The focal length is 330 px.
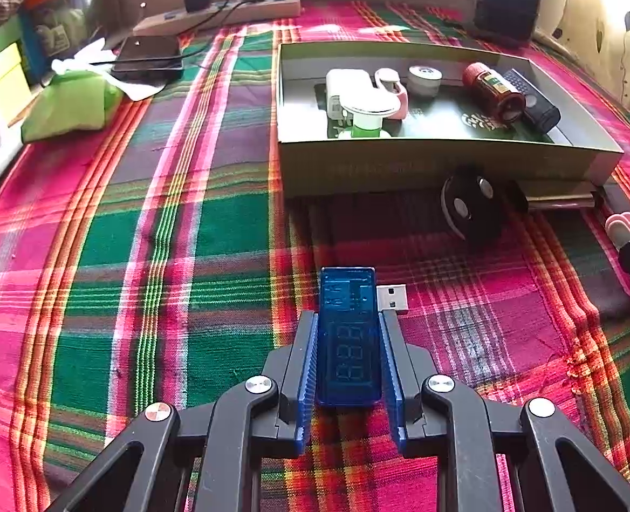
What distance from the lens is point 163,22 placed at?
0.356 meters

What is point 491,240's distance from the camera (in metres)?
0.153

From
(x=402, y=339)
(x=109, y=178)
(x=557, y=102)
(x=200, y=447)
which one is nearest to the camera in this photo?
(x=200, y=447)

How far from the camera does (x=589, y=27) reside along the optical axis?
0.378 metres

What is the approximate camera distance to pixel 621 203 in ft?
0.563

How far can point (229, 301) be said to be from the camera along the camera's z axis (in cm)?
14.1

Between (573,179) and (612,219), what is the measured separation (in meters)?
0.048

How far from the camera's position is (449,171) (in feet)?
0.530

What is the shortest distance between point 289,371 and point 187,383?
0.059m

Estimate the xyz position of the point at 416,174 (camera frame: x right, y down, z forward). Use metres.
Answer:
(0.052, -0.042, 0.162)

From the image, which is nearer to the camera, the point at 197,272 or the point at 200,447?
the point at 200,447

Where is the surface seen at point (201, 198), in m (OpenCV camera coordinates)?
(-0.064, -0.031, 0.176)

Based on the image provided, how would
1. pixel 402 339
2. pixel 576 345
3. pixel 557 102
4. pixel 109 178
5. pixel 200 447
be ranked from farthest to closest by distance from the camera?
pixel 557 102 → pixel 109 178 → pixel 576 345 → pixel 402 339 → pixel 200 447

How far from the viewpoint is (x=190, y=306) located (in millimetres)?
139

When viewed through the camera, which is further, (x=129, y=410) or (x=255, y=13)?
(x=255, y=13)

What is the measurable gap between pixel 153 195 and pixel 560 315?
231 millimetres

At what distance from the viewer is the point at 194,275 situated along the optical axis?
0.148 metres

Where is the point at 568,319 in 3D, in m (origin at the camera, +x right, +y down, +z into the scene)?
(0.122, 0.034, 0.126)

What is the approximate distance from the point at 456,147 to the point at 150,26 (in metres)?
0.468

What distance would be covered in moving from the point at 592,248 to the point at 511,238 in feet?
0.205

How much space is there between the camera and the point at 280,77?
0.190 metres

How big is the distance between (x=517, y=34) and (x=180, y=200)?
0.491 metres

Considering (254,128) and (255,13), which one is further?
(255,13)
